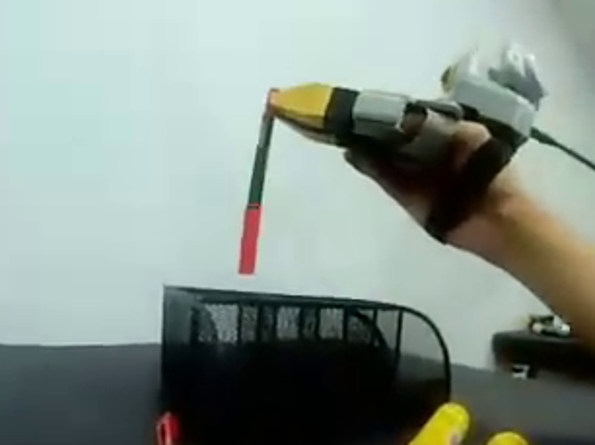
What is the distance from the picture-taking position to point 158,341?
589mm

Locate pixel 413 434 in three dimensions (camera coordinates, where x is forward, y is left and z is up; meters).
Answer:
(0.286, -0.086, -0.167)

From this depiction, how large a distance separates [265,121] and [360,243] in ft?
1.83

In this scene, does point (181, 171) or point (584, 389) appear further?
point (181, 171)

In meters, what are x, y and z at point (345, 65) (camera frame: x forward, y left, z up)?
(0.826, -0.081, 0.333)

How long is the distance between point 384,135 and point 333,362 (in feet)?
0.63

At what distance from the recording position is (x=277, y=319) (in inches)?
12.32

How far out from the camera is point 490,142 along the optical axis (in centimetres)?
25.2

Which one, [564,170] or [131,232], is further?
[564,170]

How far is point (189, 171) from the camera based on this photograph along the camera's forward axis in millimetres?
635

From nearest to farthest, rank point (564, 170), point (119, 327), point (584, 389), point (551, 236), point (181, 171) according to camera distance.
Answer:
point (551, 236), point (584, 389), point (119, 327), point (181, 171), point (564, 170)

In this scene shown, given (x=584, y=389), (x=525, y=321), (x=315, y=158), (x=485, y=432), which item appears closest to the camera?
(x=485, y=432)

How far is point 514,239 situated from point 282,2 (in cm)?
68.4

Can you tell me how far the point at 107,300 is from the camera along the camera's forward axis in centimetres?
55.0

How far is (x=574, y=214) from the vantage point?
4.897 feet

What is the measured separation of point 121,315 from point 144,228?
12.8 cm

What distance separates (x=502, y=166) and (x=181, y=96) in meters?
0.52

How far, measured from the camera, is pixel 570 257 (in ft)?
0.74

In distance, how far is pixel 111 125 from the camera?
1.833 feet

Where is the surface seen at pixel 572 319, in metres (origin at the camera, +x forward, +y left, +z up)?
(0.225, -0.182, -0.061)

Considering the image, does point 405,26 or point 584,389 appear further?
point 405,26

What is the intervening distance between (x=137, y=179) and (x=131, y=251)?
102 mm

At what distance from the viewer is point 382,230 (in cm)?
86.5
